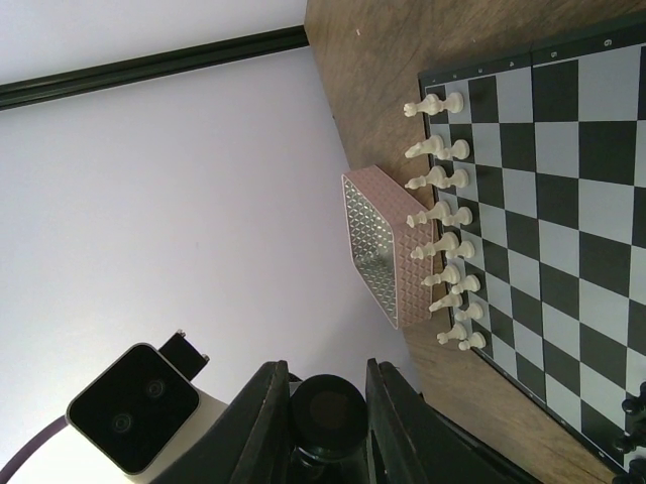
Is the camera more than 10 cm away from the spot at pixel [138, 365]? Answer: yes
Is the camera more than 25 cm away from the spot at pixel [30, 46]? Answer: yes
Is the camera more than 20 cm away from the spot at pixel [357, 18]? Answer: yes
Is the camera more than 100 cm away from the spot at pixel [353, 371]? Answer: no
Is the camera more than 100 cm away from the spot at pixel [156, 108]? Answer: no
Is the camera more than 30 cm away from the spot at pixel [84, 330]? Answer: yes
